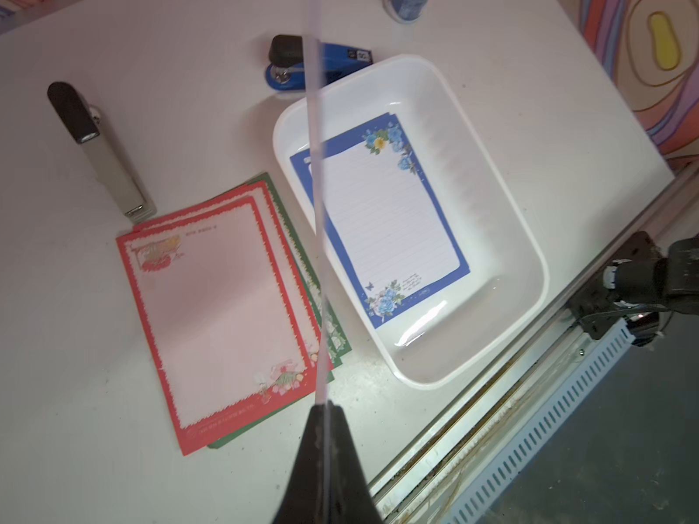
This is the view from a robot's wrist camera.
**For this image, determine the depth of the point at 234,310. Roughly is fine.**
359 mm.

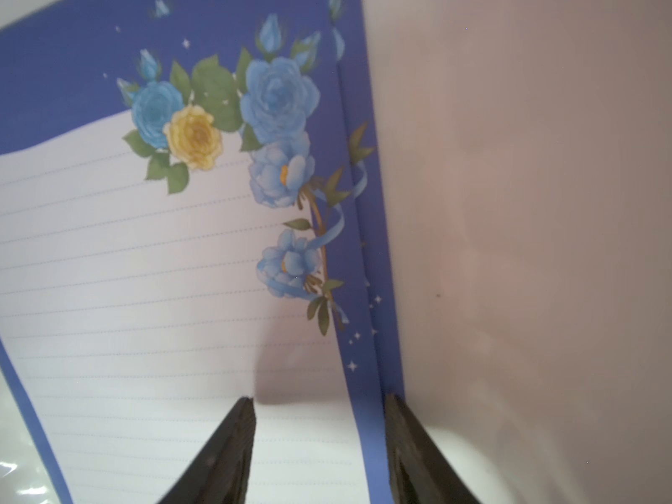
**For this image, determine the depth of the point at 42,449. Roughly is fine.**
127 mm.

